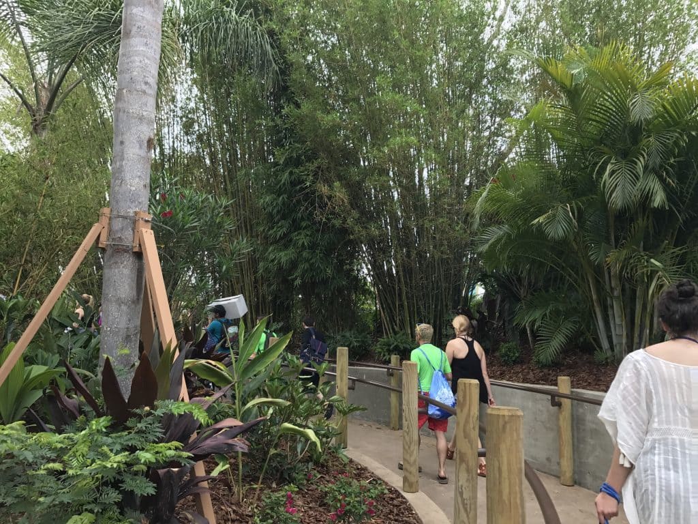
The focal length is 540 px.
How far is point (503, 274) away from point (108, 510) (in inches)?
264

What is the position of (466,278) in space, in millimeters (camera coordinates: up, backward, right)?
(-236, -7922, 1730)

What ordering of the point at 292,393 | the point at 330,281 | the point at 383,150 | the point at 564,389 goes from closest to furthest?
the point at 292,393 < the point at 564,389 < the point at 383,150 < the point at 330,281

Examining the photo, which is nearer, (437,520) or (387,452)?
(437,520)

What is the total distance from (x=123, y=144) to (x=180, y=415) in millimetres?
1571

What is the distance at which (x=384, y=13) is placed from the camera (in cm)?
680

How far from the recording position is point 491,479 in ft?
5.68

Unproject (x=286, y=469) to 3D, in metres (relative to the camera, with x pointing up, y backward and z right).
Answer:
(-1.17, -3.05, -0.35)

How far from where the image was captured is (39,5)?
5.77 meters

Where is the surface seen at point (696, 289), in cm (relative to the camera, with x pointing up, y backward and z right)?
(-10, -189, 122)

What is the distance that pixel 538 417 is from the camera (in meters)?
4.93

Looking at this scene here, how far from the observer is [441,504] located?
363cm

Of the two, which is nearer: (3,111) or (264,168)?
(264,168)

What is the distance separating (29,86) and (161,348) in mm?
9733

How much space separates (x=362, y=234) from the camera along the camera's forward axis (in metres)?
7.48

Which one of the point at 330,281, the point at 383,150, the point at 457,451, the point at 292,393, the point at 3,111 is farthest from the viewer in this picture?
the point at 3,111

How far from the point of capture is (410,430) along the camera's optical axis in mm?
3576

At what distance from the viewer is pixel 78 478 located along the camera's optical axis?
167 centimetres

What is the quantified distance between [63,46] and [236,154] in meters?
3.74

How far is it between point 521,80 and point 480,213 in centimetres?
289

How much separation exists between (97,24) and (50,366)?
365cm

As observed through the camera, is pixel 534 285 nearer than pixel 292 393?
No

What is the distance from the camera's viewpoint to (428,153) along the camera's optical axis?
21.3ft
